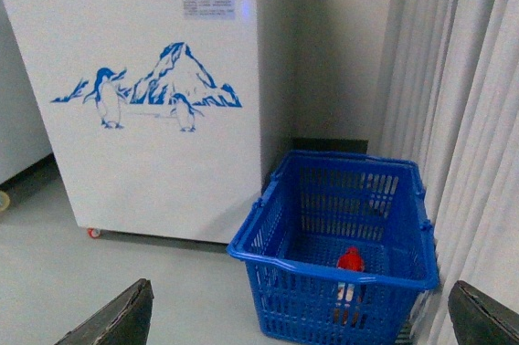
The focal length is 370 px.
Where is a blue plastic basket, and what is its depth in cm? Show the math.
Location: (249, 252)
Opposite edges: (240, 226), (438, 271)
Apparent span = √((438 − 240)² + (271 − 226)²) = 203 px
Real span ≈ 34.5 cm
Distance from the camera = focal length × real span / apparent span = 370 × 34.5 / 203 = 62.9 cm
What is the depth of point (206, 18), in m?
0.657
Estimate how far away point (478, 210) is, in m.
0.470
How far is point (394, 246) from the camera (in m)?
0.867
